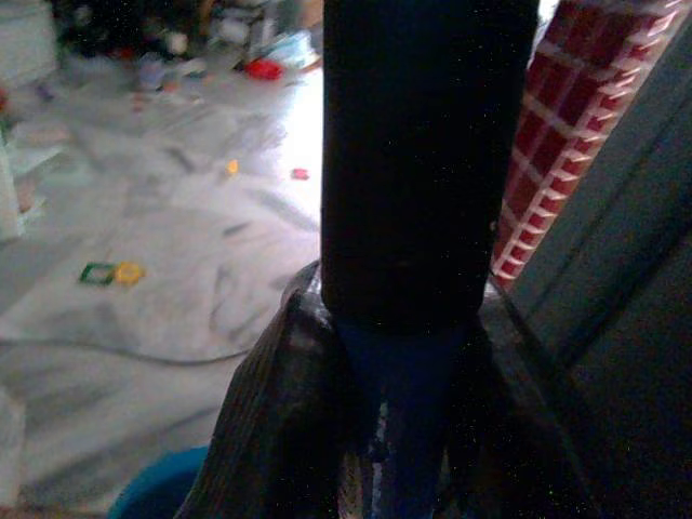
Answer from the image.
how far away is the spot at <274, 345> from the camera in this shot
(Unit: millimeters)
Along the camera's viewing axis, the spot at <274, 345> is 61 millimeters out.
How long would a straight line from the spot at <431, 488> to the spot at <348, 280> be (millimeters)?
The estimated distance from the spot at <348, 280> to the spot at <431, 488> is 44 millimeters.
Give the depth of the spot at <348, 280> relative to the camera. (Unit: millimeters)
The z-distance from the camera to the spot at <348, 280> is 61 millimeters.
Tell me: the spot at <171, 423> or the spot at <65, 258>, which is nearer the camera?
Of the spot at <171, 423> and the spot at <65, 258>, the camera is closer to the spot at <171, 423>.
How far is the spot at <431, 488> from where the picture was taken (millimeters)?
The range from the camera to the spot at <431, 488> is 78 millimeters.
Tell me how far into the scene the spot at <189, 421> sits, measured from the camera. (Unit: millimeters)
The distance between the camera and the spot at <189, 421> comes out to 666 millimeters.
